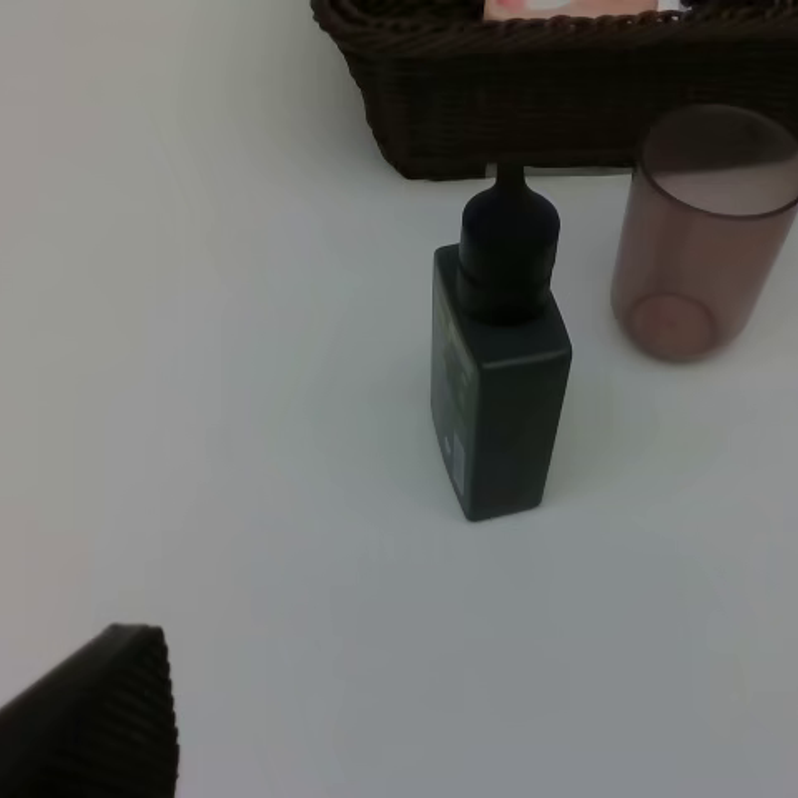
remaining TCP advance to the mauve cup (cm) = 31
the mauve cup horizontal side vs hand = right
